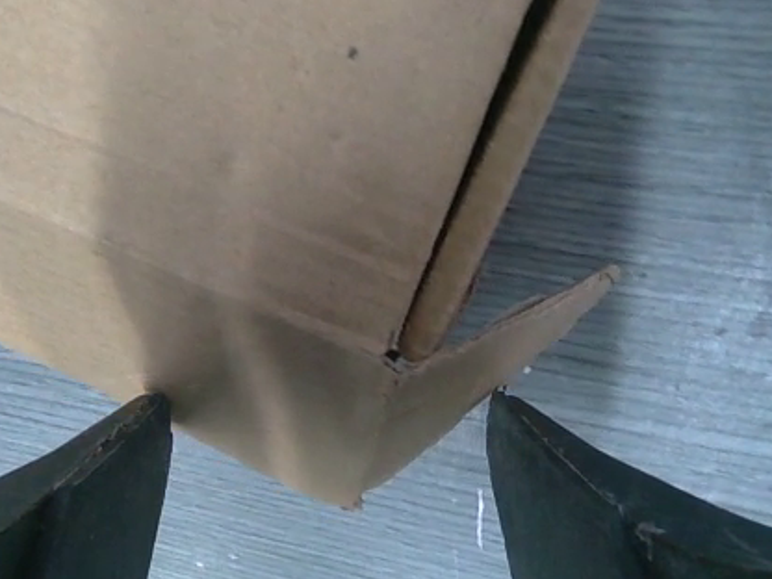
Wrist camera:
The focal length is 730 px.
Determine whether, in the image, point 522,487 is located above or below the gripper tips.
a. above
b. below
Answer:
b
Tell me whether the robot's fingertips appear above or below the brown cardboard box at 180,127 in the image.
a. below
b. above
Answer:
a
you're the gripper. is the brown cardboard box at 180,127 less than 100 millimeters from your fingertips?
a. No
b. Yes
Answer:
b
